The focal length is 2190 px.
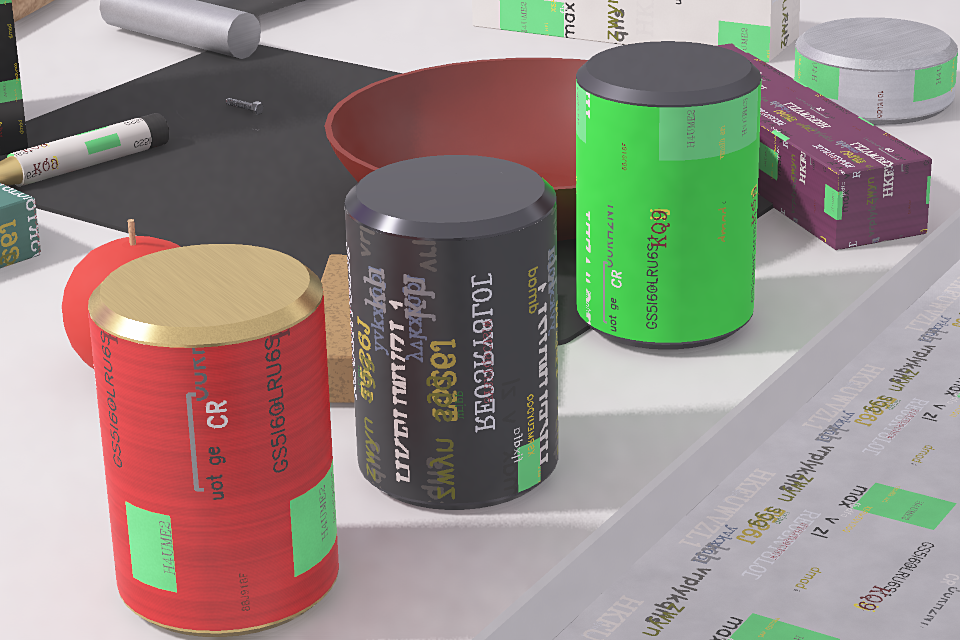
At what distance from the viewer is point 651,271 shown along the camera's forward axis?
873mm

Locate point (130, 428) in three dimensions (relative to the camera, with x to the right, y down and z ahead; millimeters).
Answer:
(-108, 34, 679)

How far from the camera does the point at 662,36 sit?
1.262m

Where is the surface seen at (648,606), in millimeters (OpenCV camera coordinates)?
(156, 265, 2022)

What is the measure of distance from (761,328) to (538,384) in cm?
17.4

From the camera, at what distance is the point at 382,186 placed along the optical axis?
76.5 cm

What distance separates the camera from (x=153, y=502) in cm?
68.6

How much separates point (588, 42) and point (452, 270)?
57.0cm

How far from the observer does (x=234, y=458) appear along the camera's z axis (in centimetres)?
67.6

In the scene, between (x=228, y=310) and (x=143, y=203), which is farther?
(x=143, y=203)

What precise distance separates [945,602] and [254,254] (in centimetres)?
142.6

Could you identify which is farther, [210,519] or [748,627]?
[748,627]

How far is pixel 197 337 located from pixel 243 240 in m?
0.352

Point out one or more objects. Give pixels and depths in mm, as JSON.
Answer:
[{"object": "can", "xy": [216, 437], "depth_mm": 672}]

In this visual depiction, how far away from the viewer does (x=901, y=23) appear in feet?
3.883

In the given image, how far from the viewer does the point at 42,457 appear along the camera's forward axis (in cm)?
82.2

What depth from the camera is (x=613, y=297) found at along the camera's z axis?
2.907 feet

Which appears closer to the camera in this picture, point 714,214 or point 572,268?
point 714,214
